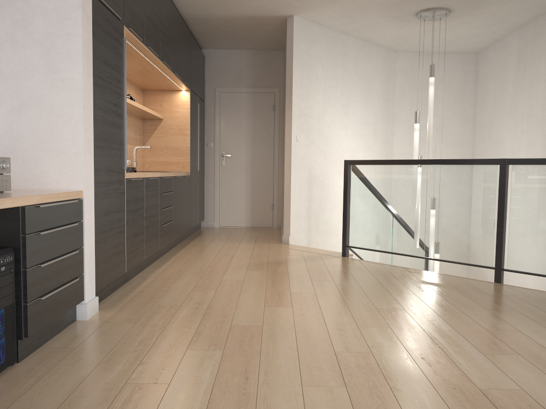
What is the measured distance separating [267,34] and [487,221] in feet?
12.7

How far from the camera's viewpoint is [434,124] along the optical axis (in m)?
7.18

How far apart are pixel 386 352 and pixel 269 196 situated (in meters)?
5.08

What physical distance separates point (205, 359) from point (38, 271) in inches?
34.5

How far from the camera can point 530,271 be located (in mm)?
3660

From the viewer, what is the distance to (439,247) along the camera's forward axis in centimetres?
418

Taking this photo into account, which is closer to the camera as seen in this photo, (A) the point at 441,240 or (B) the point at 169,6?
(A) the point at 441,240

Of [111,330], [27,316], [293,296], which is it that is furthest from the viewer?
[293,296]

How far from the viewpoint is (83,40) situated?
2.66 metres

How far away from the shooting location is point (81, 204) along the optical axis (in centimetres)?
266

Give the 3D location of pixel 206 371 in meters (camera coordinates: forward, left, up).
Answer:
(2.06, 0.29, -0.73)

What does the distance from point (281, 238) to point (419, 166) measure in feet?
7.89

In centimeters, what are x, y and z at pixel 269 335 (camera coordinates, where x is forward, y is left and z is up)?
(251, 2, -70)

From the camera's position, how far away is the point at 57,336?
96.6 inches

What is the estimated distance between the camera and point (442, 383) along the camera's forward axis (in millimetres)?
1969

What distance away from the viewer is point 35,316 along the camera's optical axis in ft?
7.11

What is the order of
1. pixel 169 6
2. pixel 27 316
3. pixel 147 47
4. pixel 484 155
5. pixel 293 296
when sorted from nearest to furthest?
pixel 27 316
pixel 293 296
pixel 147 47
pixel 169 6
pixel 484 155

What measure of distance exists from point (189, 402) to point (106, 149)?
1.84 m

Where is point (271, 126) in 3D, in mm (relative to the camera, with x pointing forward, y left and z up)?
(7195, 20, 1189)

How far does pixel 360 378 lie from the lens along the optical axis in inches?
78.8

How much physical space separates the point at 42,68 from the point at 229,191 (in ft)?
15.4
